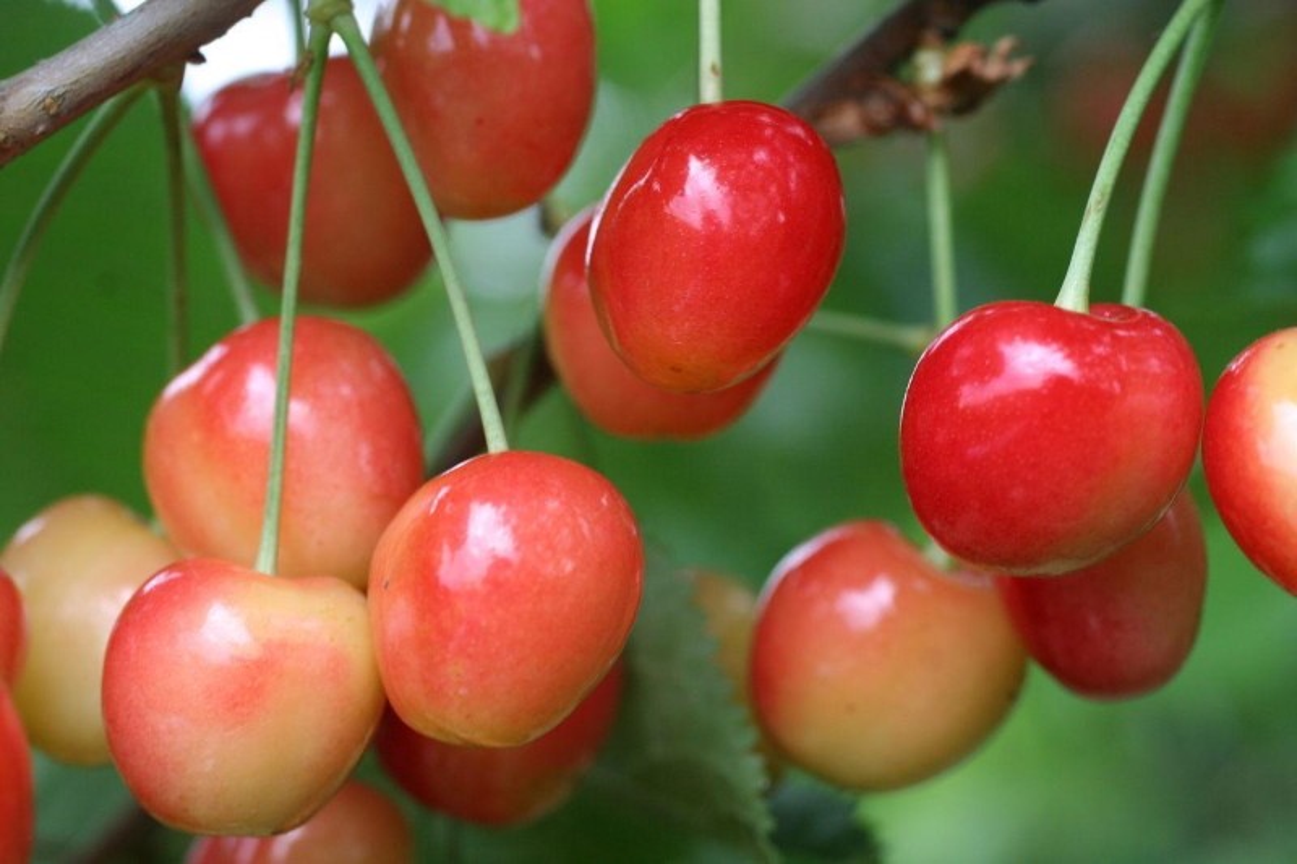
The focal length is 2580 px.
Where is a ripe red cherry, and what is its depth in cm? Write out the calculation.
Pixel: (1049, 432)
Endpoints: (907, 487), (1198, 373)
Apparent size = √((1198 - 907)² + (487 - 373)²) = 313 px
True size ≈ 2.3 cm
Depth = focal length × true size / apparent size = 2580 × 2.3 / 313 = 19.0 cm
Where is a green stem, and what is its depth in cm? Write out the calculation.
Pixel: (291, 307)
Endpoints: (266, 569), (315, 25)
Apparent size = √((315 - 266)² + (569 - 25)²) = 546 px
True size ≈ 4.2 cm
Depth = focal length × true size / apparent size = 2580 × 4.2 / 546 = 19.8 cm
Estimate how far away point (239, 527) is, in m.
0.204
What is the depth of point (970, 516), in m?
0.188
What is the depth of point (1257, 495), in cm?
18.5
